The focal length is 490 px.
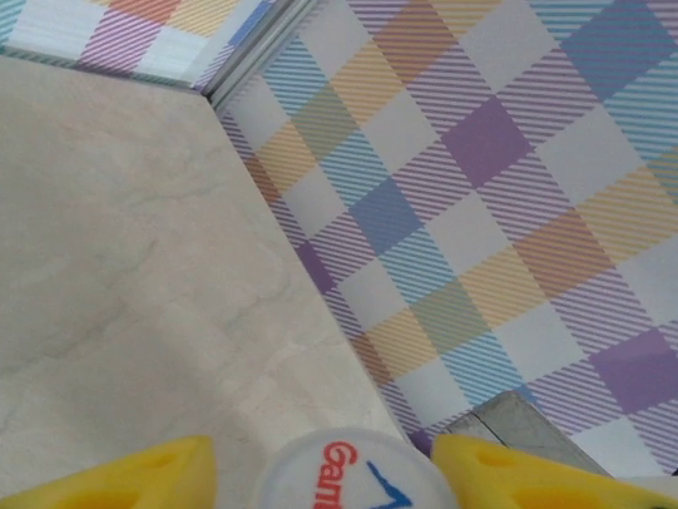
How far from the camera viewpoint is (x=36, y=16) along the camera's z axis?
1.722ft

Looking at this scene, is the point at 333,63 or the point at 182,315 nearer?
the point at 182,315

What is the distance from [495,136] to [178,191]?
417 millimetres

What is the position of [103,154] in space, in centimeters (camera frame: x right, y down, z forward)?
(-26.7, -11.3, 54.8)

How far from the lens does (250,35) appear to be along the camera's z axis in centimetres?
76.7

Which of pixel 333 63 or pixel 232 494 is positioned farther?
pixel 333 63

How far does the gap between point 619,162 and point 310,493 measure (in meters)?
0.644

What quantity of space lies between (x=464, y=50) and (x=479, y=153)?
135 millimetres

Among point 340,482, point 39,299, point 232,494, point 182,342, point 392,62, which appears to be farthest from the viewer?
point 392,62

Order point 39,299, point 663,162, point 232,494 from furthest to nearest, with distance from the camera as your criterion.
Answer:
point 663,162, point 232,494, point 39,299

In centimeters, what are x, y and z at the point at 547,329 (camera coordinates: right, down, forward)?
(27.8, 10.0, 66.5)

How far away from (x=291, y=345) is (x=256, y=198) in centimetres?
24.0

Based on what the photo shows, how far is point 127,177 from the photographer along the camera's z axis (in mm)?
558

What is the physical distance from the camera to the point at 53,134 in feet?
1.674

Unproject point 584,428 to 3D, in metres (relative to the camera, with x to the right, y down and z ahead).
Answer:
(0.329, 0.233, 0.659)

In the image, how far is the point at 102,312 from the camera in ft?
1.441

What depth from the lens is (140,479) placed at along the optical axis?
0.070 m

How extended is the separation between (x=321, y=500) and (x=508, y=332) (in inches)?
26.22

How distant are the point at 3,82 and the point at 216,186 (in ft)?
0.876

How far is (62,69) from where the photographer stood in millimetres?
572

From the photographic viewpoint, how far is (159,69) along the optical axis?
715 mm

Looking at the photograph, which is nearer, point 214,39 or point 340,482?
point 340,482

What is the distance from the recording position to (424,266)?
2.397 feet
